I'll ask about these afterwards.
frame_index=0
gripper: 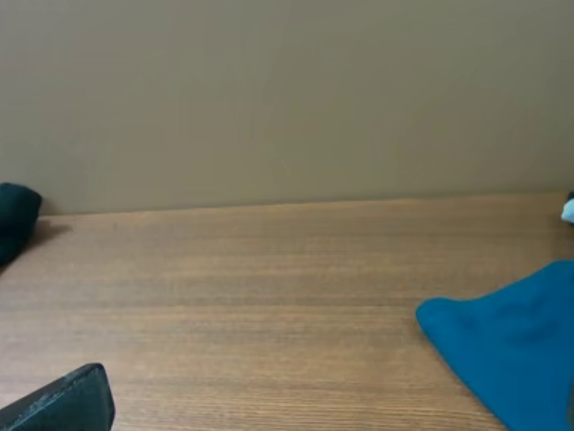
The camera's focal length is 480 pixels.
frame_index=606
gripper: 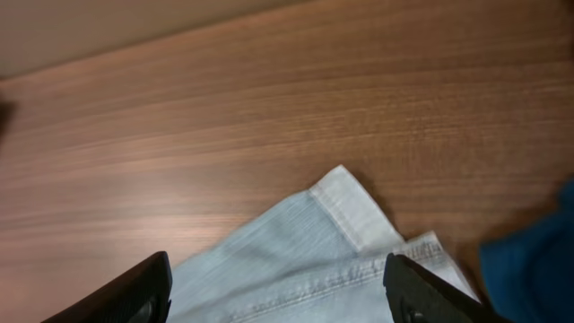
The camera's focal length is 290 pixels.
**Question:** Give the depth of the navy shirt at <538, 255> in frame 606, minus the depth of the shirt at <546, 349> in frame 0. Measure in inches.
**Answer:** -6 in.

